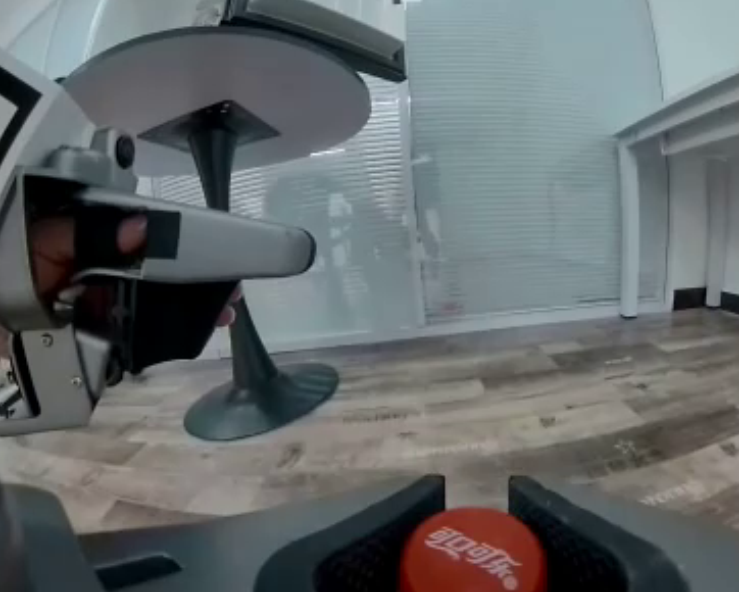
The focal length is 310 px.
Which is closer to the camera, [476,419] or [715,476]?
[715,476]

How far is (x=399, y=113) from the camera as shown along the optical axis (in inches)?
41.35

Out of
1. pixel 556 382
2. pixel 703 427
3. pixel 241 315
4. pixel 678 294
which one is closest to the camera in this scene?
pixel 703 427

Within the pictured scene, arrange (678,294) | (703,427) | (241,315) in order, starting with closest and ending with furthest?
(703,427), (241,315), (678,294)

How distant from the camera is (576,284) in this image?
1.01 metres

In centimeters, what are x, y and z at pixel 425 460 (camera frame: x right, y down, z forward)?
(7.8, 26.8, 45.6)

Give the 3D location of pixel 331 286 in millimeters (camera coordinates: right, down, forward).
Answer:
(-142, -35, 1197)

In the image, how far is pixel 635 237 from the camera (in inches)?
33.73

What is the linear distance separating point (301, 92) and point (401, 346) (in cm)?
79.2

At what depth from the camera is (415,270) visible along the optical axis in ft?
3.66

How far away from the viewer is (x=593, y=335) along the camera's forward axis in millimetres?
819

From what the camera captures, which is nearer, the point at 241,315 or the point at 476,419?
the point at 476,419

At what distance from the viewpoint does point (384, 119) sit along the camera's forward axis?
106.5 centimetres

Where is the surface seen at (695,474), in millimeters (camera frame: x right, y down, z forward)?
(435, 256, 223)

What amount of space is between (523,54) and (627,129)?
491mm

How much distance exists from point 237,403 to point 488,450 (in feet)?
2.02

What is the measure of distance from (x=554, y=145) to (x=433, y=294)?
0.73m

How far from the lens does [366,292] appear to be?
1173mm

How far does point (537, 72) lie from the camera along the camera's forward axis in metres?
0.91

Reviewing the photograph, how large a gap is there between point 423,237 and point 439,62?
26.24 inches

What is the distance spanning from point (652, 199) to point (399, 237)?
3.452ft

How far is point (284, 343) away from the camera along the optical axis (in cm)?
126.2

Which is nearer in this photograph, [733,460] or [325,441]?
[733,460]
